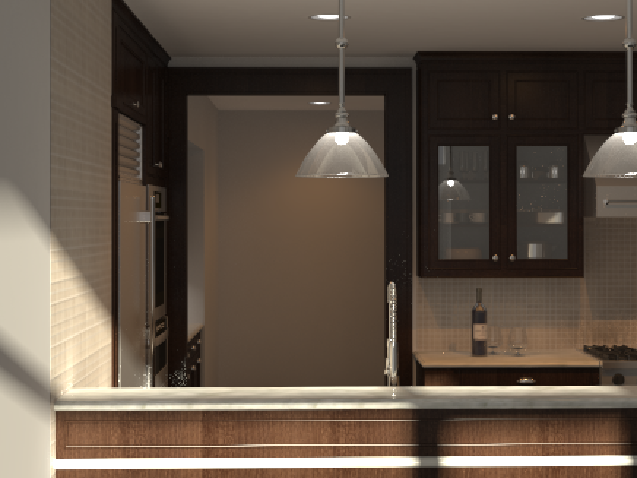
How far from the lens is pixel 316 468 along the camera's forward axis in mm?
4112

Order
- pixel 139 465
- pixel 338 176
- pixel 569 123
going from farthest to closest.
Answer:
pixel 569 123, pixel 338 176, pixel 139 465

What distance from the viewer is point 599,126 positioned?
712 cm

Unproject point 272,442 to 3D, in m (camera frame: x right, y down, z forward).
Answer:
(-0.15, 0.64, 4.12)

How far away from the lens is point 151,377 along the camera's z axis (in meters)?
6.33

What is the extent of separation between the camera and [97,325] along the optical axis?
16.1 ft

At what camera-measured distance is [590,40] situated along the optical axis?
6.65m

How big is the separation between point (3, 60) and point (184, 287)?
4.09 metres

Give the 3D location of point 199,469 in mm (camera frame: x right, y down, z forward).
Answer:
(-376, 730, 4110)

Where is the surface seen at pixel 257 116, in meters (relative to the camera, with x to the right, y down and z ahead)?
(-0.51, -1.04, 10.93)

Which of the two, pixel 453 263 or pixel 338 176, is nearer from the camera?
pixel 338 176

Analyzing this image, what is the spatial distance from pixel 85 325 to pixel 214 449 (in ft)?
2.70

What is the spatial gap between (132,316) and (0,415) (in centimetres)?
249

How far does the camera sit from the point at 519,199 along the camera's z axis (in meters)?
7.13

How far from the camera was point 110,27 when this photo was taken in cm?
522

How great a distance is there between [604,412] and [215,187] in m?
6.75

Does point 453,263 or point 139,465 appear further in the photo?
point 453,263

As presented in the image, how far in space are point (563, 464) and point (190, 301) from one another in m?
5.57

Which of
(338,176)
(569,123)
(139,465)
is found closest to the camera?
(139,465)

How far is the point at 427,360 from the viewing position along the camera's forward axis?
22.7 ft

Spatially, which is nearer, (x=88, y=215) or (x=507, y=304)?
(x=88, y=215)

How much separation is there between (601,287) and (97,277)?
353 centimetres

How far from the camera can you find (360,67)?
291 inches
